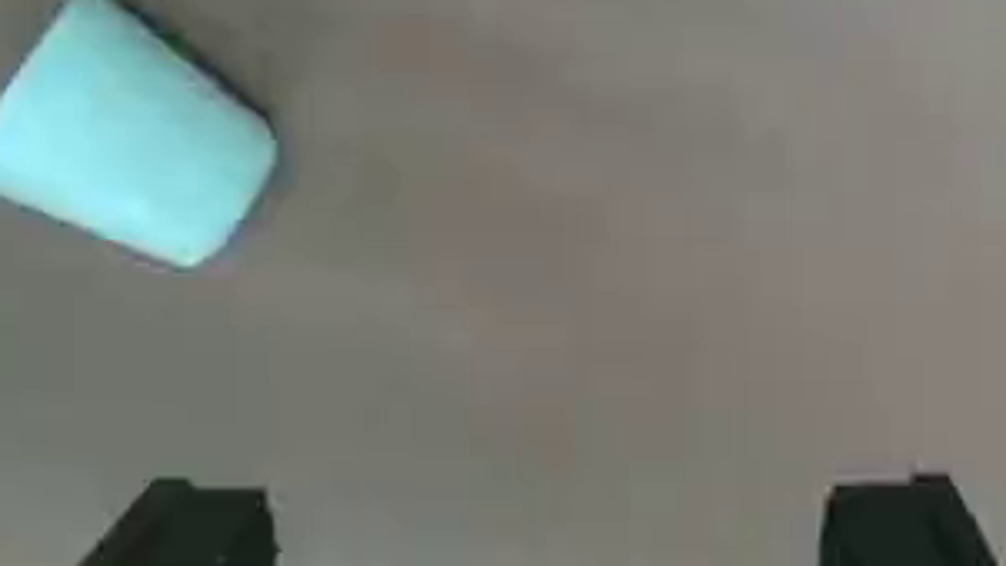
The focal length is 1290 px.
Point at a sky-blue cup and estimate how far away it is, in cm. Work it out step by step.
Position in the image: (108, 134)
Edge pixels: (15, 74), (234, 225)
Apparent span = √((234 − 15)² + (225 − 74)²) = 266 px
Physical span ≈ 8.4 cm
Depth = focal length × physical span ÷ apparent span = 1290 × 8.4 ÷ 266 = 40.7 cm
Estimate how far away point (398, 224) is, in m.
0.49
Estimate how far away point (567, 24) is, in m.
0.47
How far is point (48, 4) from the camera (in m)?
0.46
